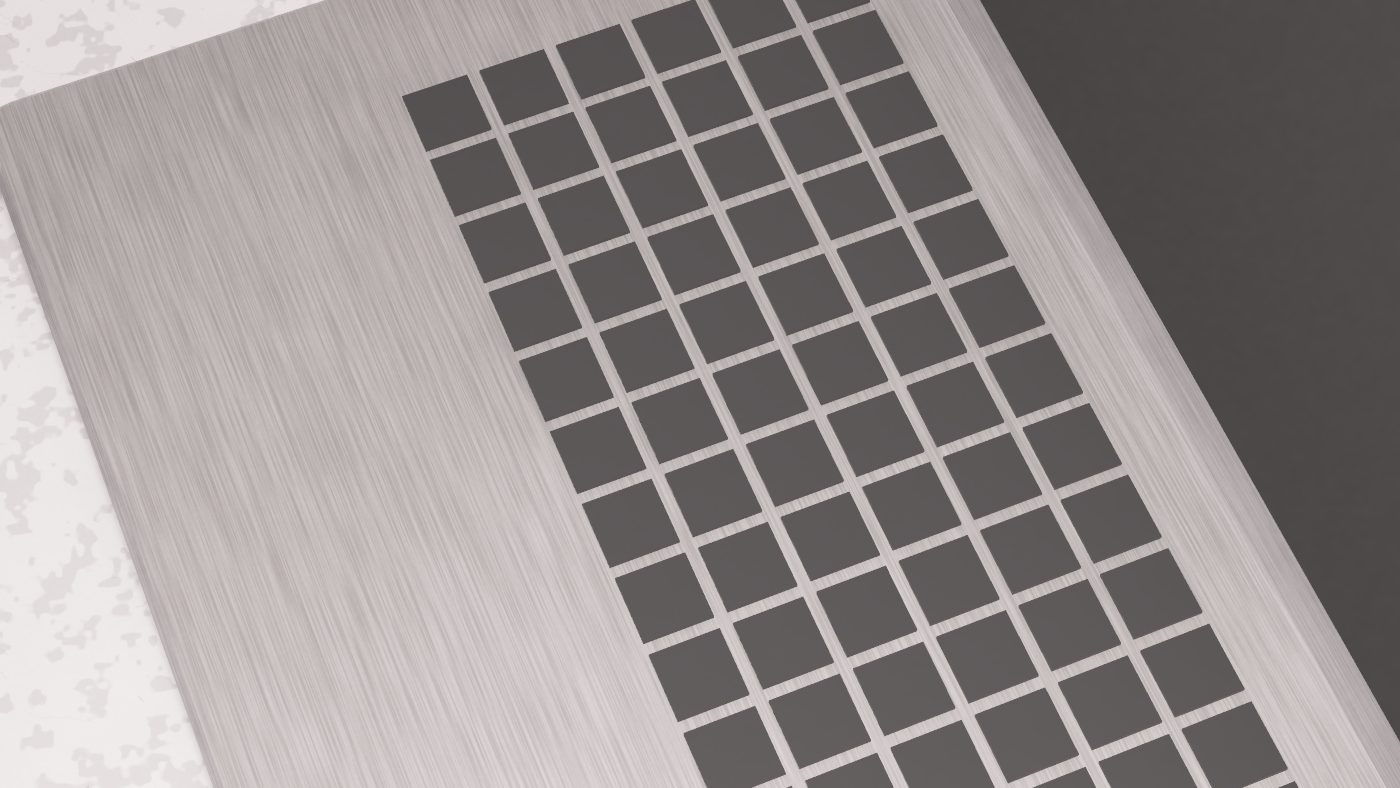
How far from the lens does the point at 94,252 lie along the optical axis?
671 millimetres

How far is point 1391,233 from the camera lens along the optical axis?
0.60m

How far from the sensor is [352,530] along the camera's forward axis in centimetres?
63.7

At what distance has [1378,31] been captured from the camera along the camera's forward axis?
59.6 centimetres

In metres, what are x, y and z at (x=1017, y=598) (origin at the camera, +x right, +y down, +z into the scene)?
(0.067, 0.043, 0.630)

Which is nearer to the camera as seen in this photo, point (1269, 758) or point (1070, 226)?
point (1269, 758)

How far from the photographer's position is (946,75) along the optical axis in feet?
2.28

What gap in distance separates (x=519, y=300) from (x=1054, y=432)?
121mm

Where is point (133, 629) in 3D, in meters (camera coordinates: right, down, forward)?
(-0.121, 0.050, 0.639)

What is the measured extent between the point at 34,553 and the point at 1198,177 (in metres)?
0.26

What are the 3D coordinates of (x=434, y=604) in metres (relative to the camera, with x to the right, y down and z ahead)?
(-0.056, 0.044, 0.629)

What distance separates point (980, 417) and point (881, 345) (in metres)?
0.03

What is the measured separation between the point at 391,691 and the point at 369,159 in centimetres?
13.2

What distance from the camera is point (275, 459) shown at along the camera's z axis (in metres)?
0.65

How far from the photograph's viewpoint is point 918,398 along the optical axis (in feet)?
2.14

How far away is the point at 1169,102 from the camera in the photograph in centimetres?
64.6

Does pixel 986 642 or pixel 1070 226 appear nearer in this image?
pixel 986 642

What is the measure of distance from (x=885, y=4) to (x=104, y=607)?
228 mm

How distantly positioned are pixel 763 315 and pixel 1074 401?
71 millimetres

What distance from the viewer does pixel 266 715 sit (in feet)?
2.02
